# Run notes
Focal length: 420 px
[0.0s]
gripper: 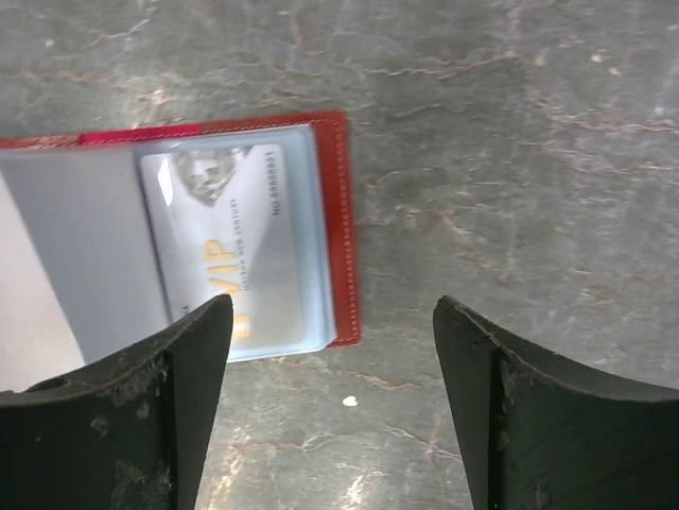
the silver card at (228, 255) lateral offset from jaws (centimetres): left: 4
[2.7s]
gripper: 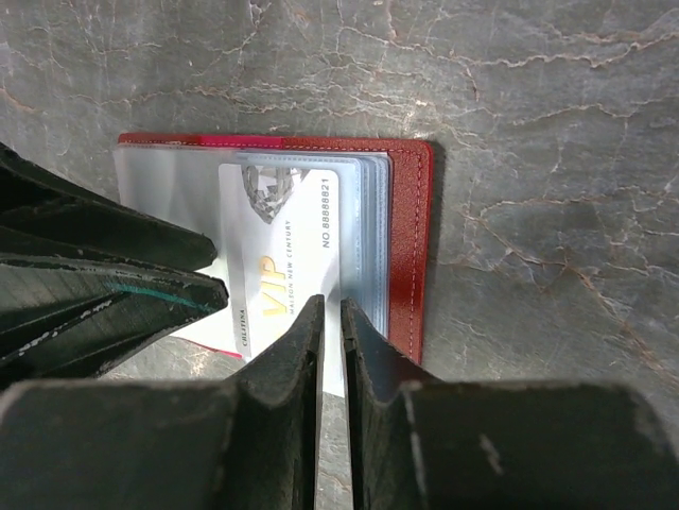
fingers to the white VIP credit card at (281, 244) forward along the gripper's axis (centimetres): 2
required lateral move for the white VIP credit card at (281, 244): left
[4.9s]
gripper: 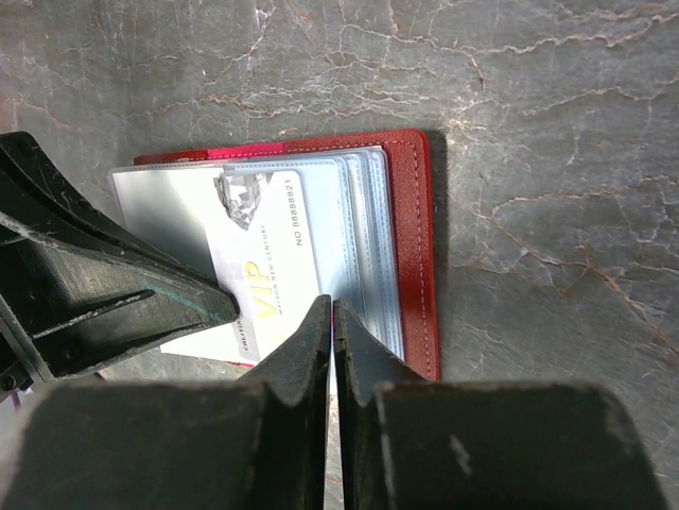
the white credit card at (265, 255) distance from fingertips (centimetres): 4
